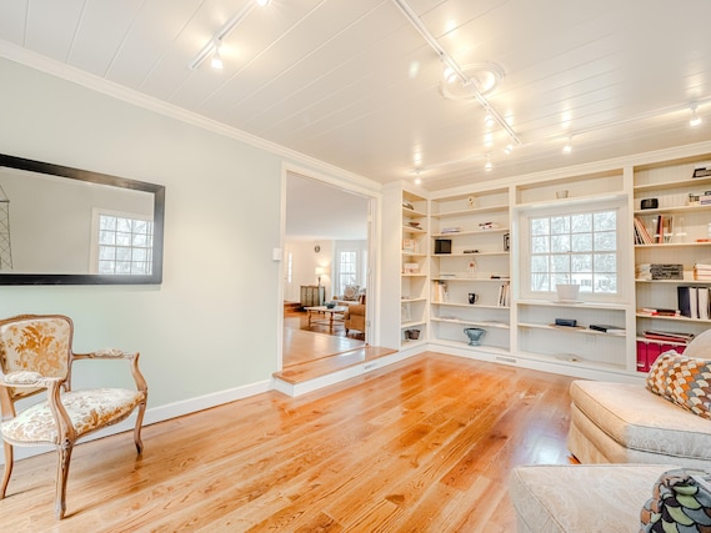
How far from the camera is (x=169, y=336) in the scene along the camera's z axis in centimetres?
250

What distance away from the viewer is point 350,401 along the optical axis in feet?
9.48

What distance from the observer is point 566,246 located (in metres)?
3.93

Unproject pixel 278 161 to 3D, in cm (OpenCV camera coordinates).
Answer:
(-77, -105, 324)

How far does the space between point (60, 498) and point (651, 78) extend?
3967mm

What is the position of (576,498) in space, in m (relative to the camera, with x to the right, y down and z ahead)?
(0.69, 0.72, 0.98)

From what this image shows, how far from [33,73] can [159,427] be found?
2.43 m

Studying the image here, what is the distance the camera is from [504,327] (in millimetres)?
4183

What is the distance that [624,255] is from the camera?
346 centimetres

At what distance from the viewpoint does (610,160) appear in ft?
11.2

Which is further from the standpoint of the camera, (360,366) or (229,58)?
(360,366)

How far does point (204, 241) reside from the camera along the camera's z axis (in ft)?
8.89

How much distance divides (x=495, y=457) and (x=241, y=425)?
1.78 meters

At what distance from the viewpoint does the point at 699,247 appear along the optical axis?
10.3 feet

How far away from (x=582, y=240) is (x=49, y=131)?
5012 millimetres

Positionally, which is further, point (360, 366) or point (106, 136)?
point (360, 366)

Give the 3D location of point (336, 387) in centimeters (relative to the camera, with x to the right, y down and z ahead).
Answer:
(-18, 122, 325)

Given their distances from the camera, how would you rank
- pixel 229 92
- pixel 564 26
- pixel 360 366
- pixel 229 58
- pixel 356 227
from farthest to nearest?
pixel 356 227, pixel 360 366, pixel 229 92, pixel 229 58, pixel 564 26

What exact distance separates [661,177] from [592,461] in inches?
126

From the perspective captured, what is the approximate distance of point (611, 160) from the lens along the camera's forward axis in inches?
134

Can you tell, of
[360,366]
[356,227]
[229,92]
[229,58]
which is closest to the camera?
[229,58]

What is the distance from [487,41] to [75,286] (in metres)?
2.89

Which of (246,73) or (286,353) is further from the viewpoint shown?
(286,353)
